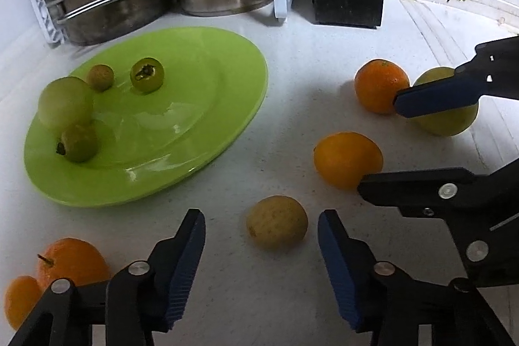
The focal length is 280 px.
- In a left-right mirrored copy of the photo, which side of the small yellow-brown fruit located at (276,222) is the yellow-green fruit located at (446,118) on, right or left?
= left
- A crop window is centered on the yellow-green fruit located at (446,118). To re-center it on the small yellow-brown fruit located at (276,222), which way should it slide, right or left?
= left
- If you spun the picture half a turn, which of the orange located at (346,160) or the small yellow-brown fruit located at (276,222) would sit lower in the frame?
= the orange
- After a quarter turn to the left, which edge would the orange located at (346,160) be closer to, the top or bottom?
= top
